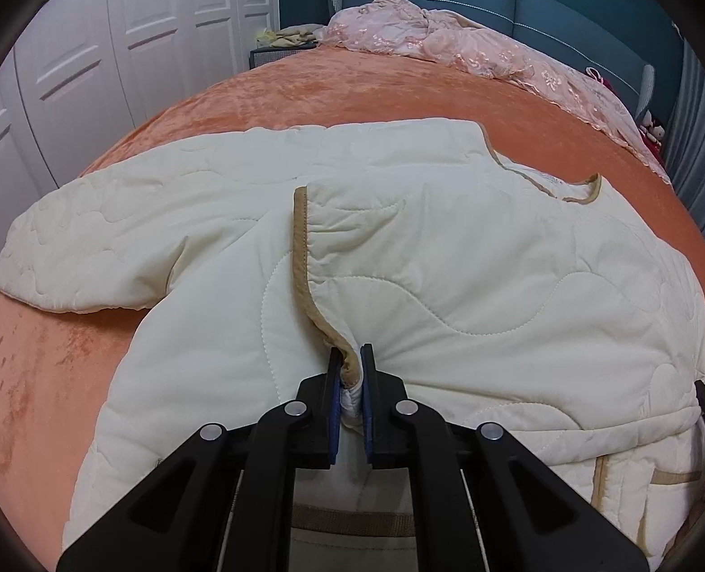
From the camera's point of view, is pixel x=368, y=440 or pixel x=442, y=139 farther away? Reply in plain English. Looking at pixel x=442, y=139 and pixel x=368, y=440, the one further back is pixel x=442, y=139.
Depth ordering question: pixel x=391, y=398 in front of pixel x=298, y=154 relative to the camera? yes
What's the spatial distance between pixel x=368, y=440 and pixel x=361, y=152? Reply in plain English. The segment joining pixel x=368, y=440 and pixel x=361, y=152 has a length of 0.190 m.
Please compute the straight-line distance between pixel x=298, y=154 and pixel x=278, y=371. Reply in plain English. Taking depth into account, pixel x=298, y=154 and pixel x=278, y=371 are 0.158 m apart.
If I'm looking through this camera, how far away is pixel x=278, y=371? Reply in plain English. In camera coordinates, pixel x=278, y=371 has a depth of 0.102 m.
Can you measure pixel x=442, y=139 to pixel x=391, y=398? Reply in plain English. The distance of pixel x=442, y=139 from pixel x=391, y=398 is about 0.216 m.
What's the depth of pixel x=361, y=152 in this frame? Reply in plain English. Pixel x=361, y=152 is at a depth of 0.192 m.
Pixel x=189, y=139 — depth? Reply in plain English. In this image, the depth of pixel x=189, y=139 is roughly 0.201 m.
